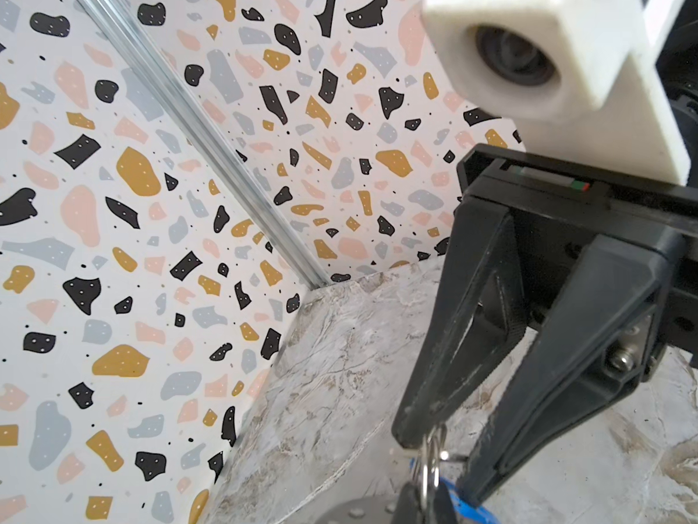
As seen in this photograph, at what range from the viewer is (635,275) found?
0.303 ft

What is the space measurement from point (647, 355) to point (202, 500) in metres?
0.628

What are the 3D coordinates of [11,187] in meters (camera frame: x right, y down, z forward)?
(-0.368, -0.075, 0.519)

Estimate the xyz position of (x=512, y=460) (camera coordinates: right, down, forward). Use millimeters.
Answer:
(49, 56, 108)

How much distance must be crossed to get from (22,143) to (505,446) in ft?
2.057

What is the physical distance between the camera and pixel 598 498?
29.0 centimetres

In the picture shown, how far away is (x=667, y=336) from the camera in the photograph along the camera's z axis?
120 mm

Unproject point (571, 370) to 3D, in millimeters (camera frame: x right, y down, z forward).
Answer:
(61, 28, 96)

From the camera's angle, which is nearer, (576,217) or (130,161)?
(576,217)

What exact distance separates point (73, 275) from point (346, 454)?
388 mm

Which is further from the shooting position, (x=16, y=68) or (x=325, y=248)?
(x=325, y=248)

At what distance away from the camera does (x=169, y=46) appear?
0.665 meters

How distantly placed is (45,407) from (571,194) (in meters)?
0.568

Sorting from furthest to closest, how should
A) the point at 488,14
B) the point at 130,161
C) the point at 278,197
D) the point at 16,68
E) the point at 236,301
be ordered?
the point at 278,197 > the point at 236,301 > the point at 130,161 > the point at 16,68 > the point at 488,14

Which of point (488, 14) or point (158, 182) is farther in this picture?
point (158, 182)

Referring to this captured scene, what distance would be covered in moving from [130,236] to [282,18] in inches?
13.80

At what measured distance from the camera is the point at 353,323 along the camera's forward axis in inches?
26.03

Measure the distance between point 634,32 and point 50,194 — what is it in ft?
2.050

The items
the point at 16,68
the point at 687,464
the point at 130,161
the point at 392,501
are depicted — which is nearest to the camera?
the point at 392,501

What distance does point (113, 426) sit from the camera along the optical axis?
0.529m

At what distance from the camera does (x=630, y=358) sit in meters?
0.112

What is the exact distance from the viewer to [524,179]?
0.424 feet

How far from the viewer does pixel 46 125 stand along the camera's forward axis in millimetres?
563
